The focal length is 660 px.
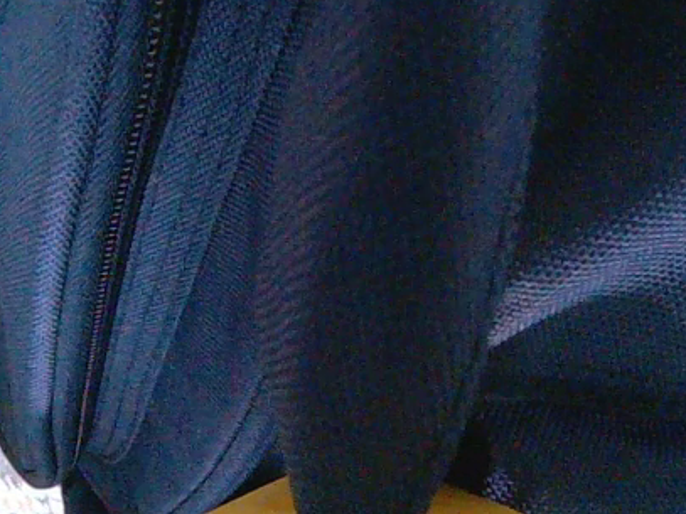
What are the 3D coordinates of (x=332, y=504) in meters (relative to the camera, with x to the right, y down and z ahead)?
(-0.001, 0.027, 0.073)

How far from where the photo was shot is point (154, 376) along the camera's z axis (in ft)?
0.382

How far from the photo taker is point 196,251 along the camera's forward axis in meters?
0.104

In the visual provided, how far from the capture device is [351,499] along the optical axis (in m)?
0.073

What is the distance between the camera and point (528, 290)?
0.278 ft

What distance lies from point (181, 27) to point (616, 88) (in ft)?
0.188

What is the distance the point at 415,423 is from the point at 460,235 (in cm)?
2.2

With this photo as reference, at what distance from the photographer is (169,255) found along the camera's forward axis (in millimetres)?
104

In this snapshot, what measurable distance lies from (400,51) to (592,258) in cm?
3.7

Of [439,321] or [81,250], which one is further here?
[81,250]

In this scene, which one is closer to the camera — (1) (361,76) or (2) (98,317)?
(1) (361,76)

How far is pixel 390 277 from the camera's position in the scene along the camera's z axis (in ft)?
0.241

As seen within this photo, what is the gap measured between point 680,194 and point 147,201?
7.4 centimetres

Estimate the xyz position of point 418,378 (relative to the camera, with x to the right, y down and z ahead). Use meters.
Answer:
(0.008, 0.014, 0.074)

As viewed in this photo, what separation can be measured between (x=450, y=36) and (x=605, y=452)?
60 millimetres

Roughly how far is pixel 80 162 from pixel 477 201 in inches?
2.22

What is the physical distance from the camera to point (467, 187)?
73 mm

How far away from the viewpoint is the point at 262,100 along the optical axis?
0.293 feet

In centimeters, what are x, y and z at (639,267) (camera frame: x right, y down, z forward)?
(3.8, 0.1, 8.5)

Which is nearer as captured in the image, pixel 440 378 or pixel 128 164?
pixel 440 378

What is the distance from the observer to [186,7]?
0.086 m
